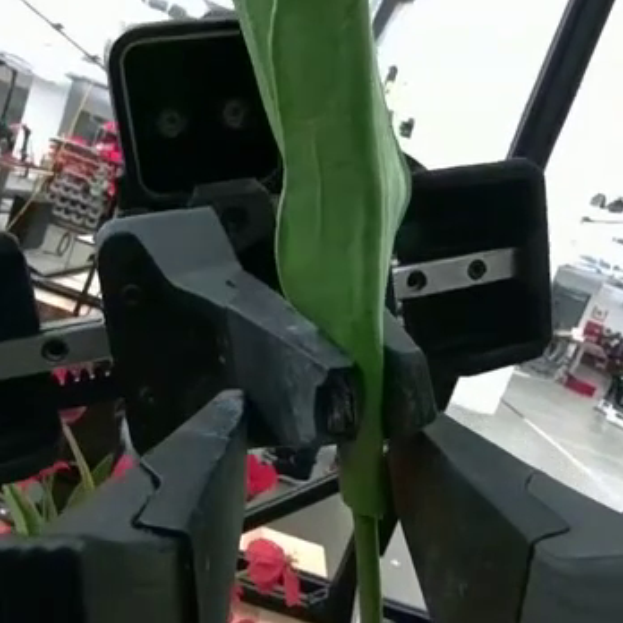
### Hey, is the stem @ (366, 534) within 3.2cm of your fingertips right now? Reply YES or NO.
YES

